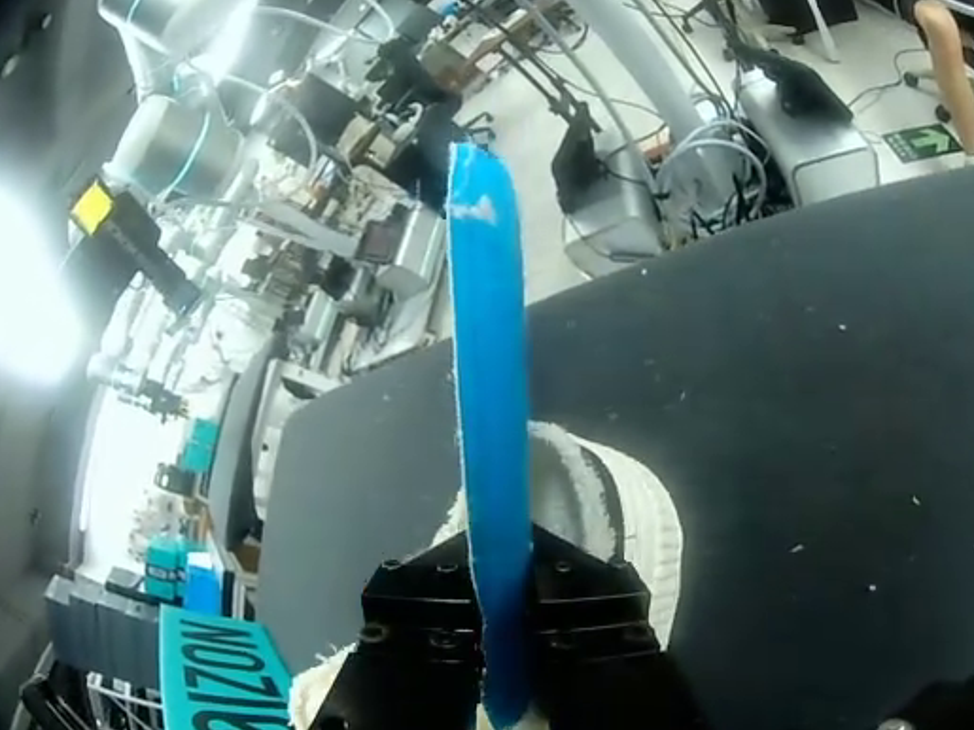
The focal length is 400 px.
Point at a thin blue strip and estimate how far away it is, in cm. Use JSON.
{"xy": [481, 201], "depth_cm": 6.7}
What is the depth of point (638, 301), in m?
0.182
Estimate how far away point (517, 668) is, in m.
0.079
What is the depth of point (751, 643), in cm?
9.1
